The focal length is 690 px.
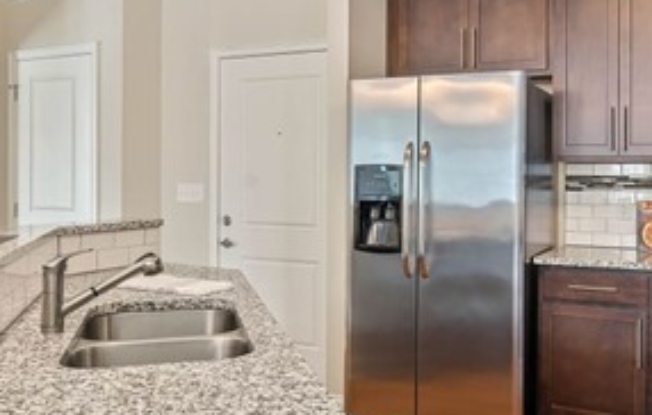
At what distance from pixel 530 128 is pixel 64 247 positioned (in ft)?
6.42

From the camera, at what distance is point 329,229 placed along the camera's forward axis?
3.62 m

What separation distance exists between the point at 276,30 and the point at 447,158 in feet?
4.86

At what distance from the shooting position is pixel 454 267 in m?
3.18

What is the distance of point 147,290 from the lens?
2.33m

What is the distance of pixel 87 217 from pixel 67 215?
20 centimetres

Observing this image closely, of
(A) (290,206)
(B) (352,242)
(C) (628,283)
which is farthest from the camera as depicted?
(A) (290,206)

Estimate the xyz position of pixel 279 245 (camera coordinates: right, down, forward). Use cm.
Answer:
(-25, 21, 415)

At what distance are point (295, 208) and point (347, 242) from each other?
0.65 meters

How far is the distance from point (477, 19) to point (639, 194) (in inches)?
49.4

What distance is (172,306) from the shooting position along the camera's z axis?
7.06ft

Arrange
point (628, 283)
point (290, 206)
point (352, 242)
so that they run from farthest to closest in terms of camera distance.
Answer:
point (290, 206) → point (352, 242) → point (628, 283)

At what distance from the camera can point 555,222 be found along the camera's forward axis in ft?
11.5

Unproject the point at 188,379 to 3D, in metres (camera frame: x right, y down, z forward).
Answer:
(-0.25, 0.32, 1.39)

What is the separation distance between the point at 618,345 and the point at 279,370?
82.4 inches

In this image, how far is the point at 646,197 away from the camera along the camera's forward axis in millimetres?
3395

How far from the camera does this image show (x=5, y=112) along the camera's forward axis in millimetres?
4769

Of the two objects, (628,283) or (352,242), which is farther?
(352,242)

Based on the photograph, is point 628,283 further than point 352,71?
No

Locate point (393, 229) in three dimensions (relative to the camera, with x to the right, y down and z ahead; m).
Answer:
(0.34, 0.10, 3.32)

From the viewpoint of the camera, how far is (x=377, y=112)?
11.0ft

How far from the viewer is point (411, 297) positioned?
3.30m

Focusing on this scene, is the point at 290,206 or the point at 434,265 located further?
the point at 290,206
